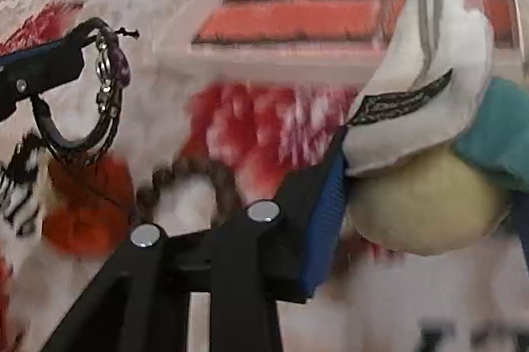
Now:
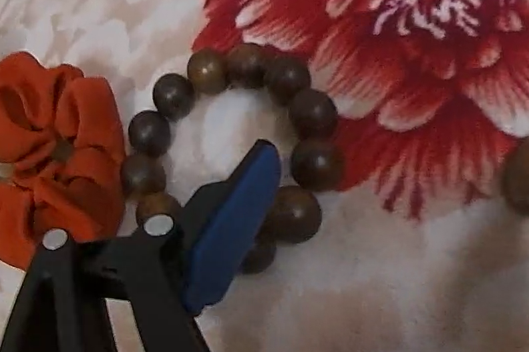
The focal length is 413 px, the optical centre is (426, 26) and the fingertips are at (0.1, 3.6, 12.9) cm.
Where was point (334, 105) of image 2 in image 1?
[242, 197]
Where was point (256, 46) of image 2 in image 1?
[208, 156]
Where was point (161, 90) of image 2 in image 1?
[156, 173]
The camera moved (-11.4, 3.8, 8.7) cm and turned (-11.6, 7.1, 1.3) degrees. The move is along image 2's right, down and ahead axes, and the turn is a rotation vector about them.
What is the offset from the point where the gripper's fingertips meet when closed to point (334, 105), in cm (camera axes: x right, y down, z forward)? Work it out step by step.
Match in image 1: (242, 197)
Lens distortion: too large to triangulate
Depth ≈ 14.6 cm
Right of the camera = (x - centre x) · depth / focal length = (334 - 426) · 14.6 / 413 = -3.3 cm
Down from the camera = (y - centre y) · depth / focal length = (105 - 26) · 14.6 / 413 = 2.8 cm
Offset = (right, down, depth) - fingertips = (-3.3, 2.8, 14.6) - (0.1, 3.6, 12.9) = (-3.4, -0.8, 1.7) cm
Between the fingers? no
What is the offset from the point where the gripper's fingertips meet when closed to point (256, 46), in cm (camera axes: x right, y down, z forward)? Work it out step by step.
Match in image 1: (208, 156)
Lens distortion: too large to triangulate
Depth ≈ 16.0 cm
Right of the camera ≈ -7.0 cm
Down from the camera ≈ 0.8 cm
Offset = (right, down, depth) - fingertips = (-7.0, 0.8, 16.0) - (0.1, 3.6, 12.9) = (-7.1, -2.8, 3.1) cm
Between the fingers? no
